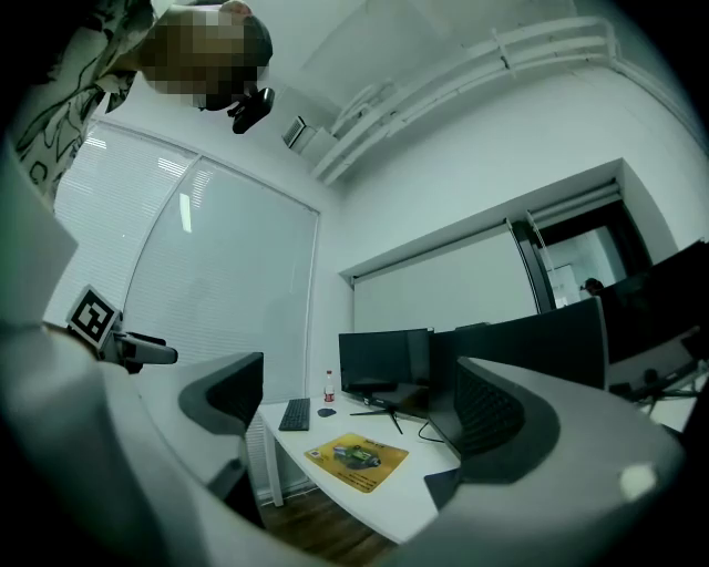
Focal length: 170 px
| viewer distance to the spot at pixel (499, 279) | 73 centimetres |
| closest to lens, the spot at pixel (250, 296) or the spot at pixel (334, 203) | The spot at pixel (250, 296) |
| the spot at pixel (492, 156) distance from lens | 71 centimetres |
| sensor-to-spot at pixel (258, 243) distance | 110 centimetres |
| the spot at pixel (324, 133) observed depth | 136 centimetres |
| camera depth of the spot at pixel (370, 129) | 127 centimetres |
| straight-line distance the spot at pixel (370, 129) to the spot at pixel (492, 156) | 111 centimetres |
